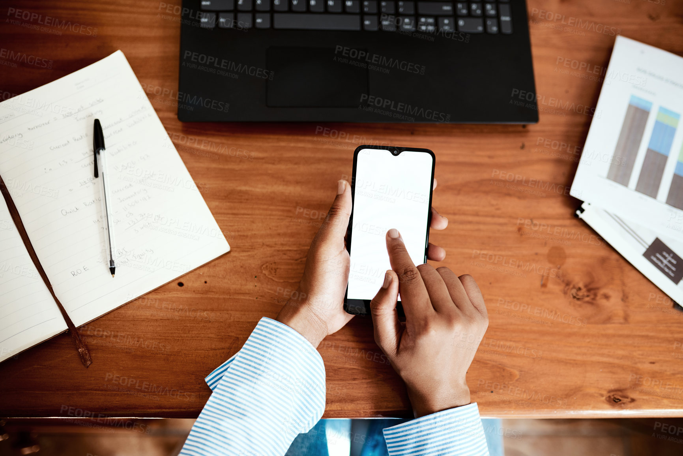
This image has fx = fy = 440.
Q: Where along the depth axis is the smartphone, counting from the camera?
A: Looking through the camera, the smartphone is about 400 mm away.
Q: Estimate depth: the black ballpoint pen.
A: The depth at the black ballpoint pen is 394 mm.
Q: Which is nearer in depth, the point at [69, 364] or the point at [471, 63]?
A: Between the point at [69, 364] and the point at [471, 63], the one more in the foreground is the point at [69, 364].
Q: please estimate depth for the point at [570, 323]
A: The z-distance from the camera to the point at [570, 323] is 411 mm.
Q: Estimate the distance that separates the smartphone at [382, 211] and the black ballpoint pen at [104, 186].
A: The distance separating the smartphone at [382, 211] and the black ballpoint pen at [104, 186] is roughly 252 mm.
